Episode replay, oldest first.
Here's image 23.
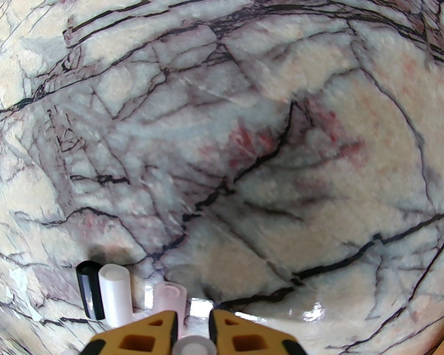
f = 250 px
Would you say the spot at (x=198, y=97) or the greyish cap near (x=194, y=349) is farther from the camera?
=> The spot at (x=198, y=97) is more distant.
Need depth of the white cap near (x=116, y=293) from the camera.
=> I'd estimate 9.7 cm.
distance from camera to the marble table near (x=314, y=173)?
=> Its depth is about 8.8 cm.
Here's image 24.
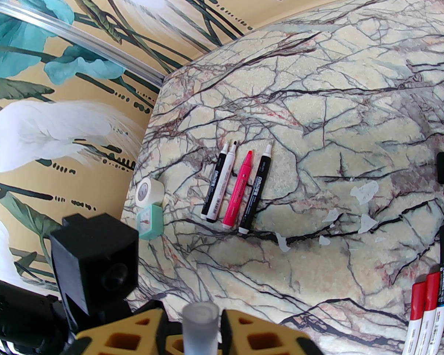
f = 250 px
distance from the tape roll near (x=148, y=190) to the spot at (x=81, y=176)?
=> I get 28.0 cm.
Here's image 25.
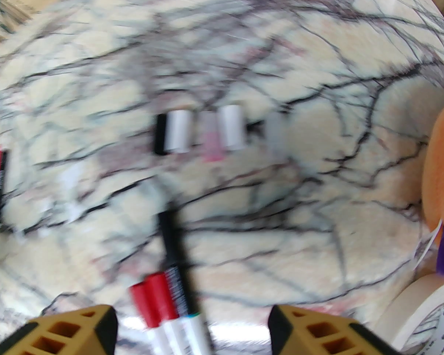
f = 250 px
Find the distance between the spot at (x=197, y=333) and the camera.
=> The spot at (x=197, y=333) sits about 15.3 cm away.
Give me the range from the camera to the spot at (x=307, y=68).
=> I'd say 18.2 cm.
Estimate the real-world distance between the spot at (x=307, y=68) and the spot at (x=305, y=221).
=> Just about 12.2 cm.
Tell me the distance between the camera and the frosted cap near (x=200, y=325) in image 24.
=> The frosted cap near (x=200, y=325) in image 24 sits about 8.3 cm away.
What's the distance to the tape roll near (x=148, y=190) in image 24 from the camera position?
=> It's about 50.1 cm away.
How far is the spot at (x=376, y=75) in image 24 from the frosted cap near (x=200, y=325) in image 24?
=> Approximately 34.8 cm.
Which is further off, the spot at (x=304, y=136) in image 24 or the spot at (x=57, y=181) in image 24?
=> That's the spot at (x=57, y=181) in image 24.
